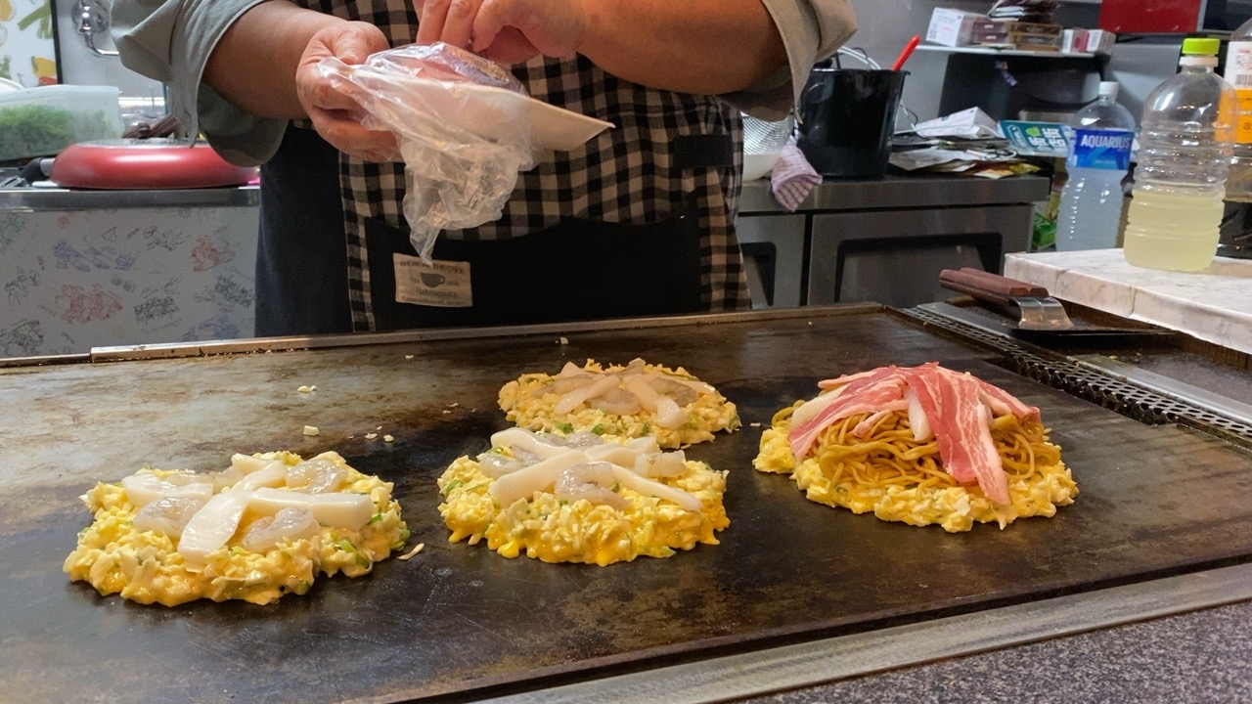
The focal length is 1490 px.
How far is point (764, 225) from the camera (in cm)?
206.2
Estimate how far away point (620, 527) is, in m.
0.98
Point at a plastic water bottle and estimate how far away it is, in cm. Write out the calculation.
Location: (1184, 165)
Endpoints: (1163, 268), (1206, 38)
Size in the image = √((1206 - 1163)² + (268 - 38)²) = 234 px
Actual size ≈ 23.6 cm
Depth = focal length · actual size / size in the image = 1490 · 23.6 / 234 = 150.3 cm
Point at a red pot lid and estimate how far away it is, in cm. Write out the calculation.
Location: (146, 164)
Endpoints: (53, 161), (255, 169)
Size in the image = √((255 - 53)² + (169 - 161)²) = 202 px
Actual size ≈ 24.2 cm
Depth = focal length · actual size / size in the image = 1490 · 24.2 / 202 = 178.5 cm
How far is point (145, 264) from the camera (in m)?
1.81
